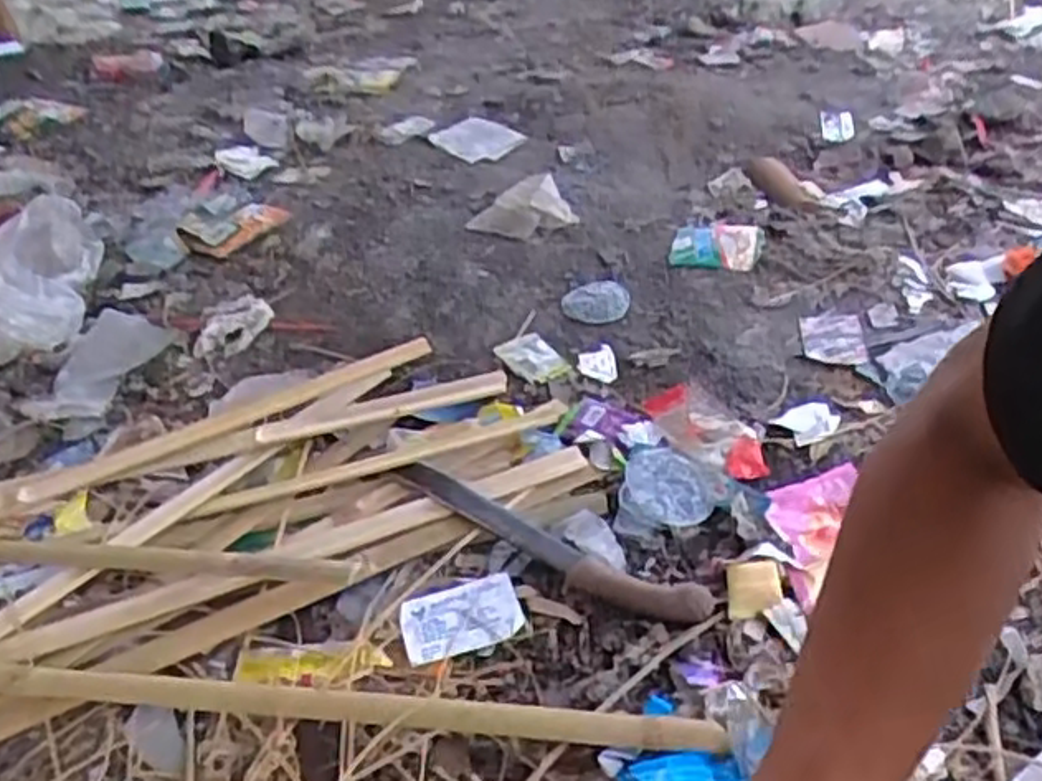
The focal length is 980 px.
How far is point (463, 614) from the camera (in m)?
0.916
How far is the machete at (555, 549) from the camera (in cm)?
96.0
